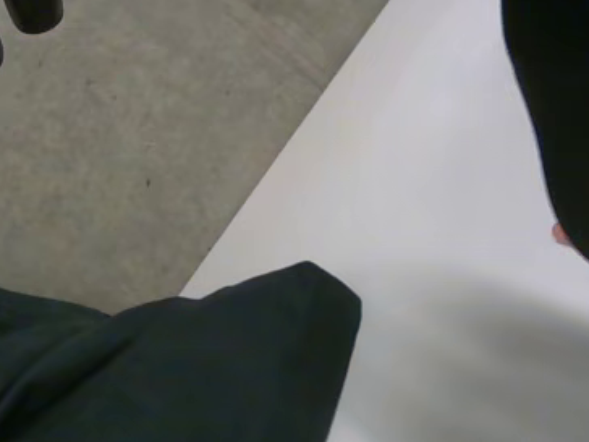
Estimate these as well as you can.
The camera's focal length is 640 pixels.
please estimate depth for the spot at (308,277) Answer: 36.9 cm
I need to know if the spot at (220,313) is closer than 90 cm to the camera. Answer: Yes
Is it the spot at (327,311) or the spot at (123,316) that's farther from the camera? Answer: The spot at (123,316)
